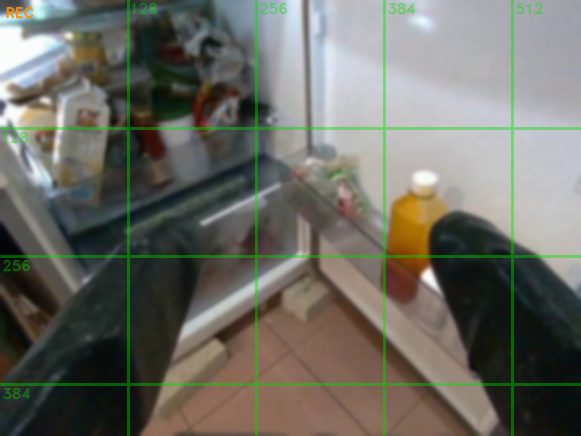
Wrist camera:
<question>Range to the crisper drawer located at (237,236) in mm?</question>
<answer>I'd estimate 799mm.</answer>
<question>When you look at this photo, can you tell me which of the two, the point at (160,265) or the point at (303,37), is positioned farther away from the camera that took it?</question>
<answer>The point at (303,37) is more distant.</answer>
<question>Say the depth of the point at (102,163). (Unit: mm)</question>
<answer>660mm.</answer>
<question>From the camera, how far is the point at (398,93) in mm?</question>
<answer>505mm, roughly.</answer>
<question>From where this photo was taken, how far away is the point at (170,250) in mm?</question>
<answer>It's about 79mm away.</answer>
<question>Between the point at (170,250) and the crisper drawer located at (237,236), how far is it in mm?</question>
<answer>Roughly 726mm.</answer>
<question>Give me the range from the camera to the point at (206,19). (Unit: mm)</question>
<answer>About 784mm from the camera.</answer>
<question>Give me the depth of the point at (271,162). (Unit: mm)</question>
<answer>It's roughly 868mm from the lens.</answer>
